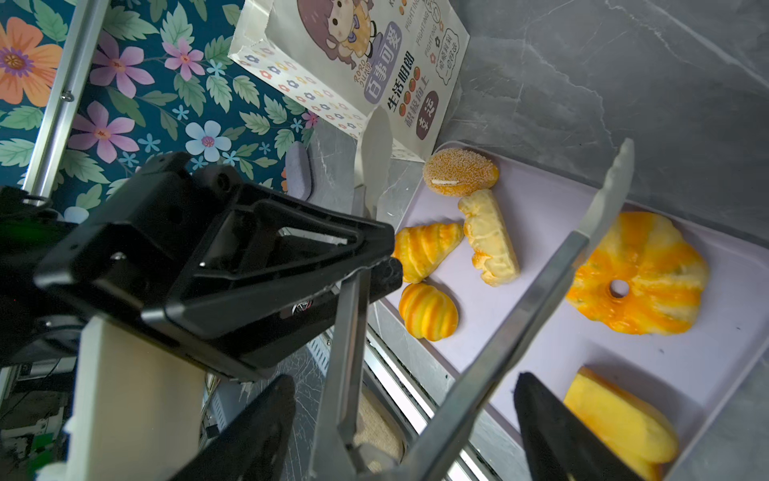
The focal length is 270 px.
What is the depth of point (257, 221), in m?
0.123
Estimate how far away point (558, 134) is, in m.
0.337
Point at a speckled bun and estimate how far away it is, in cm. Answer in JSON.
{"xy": [457, 172], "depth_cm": 35.5}
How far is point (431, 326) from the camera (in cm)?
35.1
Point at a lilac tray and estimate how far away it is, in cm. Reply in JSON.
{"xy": [685, 371], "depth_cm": 23.8}
